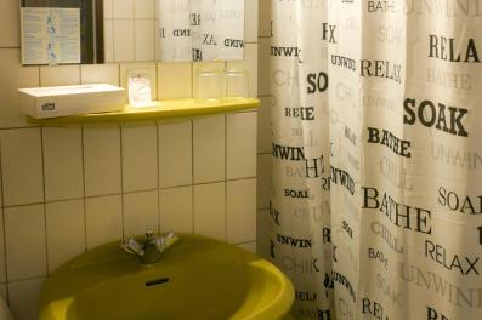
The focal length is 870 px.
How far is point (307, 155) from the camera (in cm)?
214.8
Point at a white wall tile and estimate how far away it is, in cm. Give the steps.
Pixel: (62, 163)
Endpoints: (62, 127), (63, 199)
Size in pixels = sqrt((63 - 62)**2 + (199 - 127)**2) = 72 px
Actual size ~ 15.8 cm
Depth = focal length * actual size / size in pixels = 870 * 15.8 / 72 = 190.9 cm
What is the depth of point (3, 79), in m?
1.844
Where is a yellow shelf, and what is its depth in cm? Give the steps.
Pixel: (154, 113)
Endpoints: (30, 123), (259, 103)
Size in pixels = sqrt((259 - 30)**2 + (123 - 103)**2) = 230 px
Actual size ~ 51.1 cm
Depth = focal length * actual size / size in pixels = 870 * 51.1 / 230 = 193.3 cm
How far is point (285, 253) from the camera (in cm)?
225.6
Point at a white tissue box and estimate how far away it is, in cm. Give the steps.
Pixel: (71, 100)
Endpoints: (21, 102), (124, 97)
Size in pixels = sqrt((124 - 21)**2 + (102 - 97)**2) = 103 px
Actual size ~ 21.5 cm
Depth = focal length * actual size / size in pixels = 870 * 21.5 / 103 = 181.6 cm
